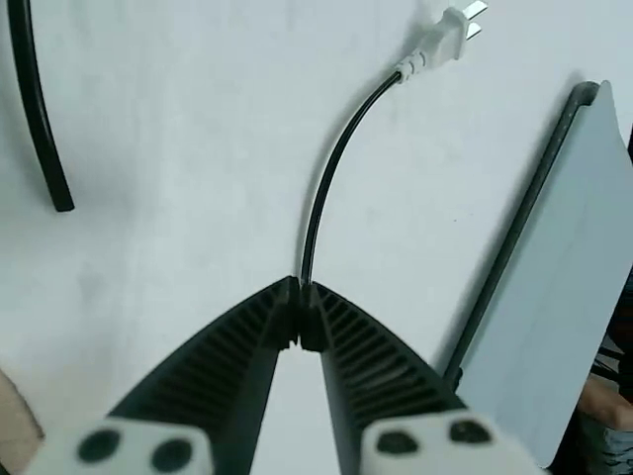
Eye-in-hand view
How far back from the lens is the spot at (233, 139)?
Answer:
Somewhere near 0.176 m.
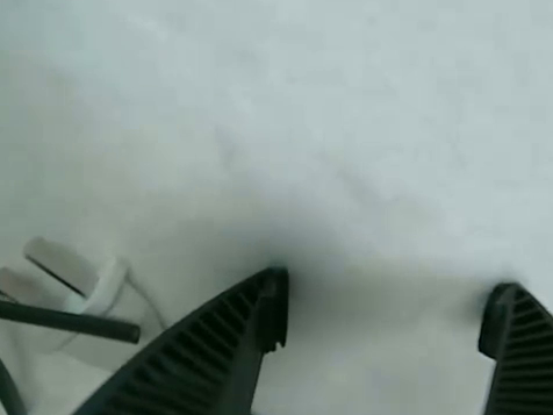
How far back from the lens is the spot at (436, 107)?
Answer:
Somewhere near 0.127 m.
